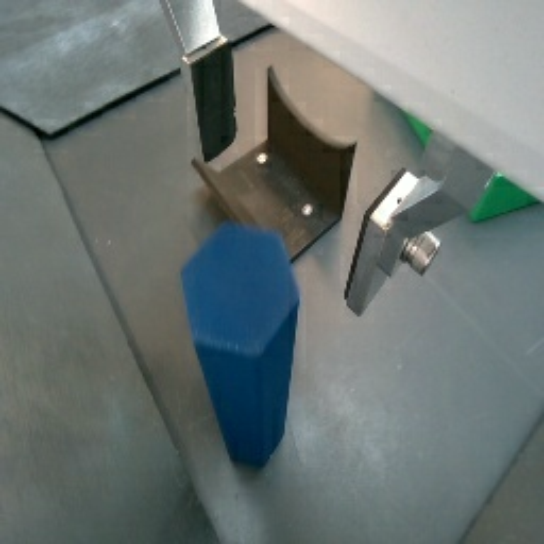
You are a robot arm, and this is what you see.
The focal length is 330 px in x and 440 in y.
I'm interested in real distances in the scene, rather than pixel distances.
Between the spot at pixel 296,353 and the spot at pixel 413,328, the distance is 11 centimetres.
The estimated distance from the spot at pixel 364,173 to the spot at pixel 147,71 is 31 centimetres.
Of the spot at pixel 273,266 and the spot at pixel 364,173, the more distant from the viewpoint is the spot at pixel 364,173.
